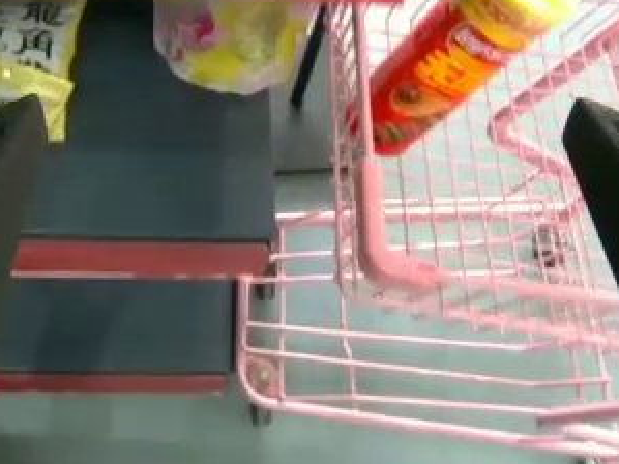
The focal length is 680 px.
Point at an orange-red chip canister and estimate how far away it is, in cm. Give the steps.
Location: (460, 44)
Opposite edges: (433, 9), (490, 77)
Apparent size = sqrt((490 - 433)^2 + (77 - 9)^2) = 89 px
Physical size: about 6.1 cm
Distance from the camera = focal length * physical size / apparent size = 680 * 6.1 / 89 = 46.6 cm
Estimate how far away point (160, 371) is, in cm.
95.0
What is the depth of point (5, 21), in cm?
67.8
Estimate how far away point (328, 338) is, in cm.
105.5
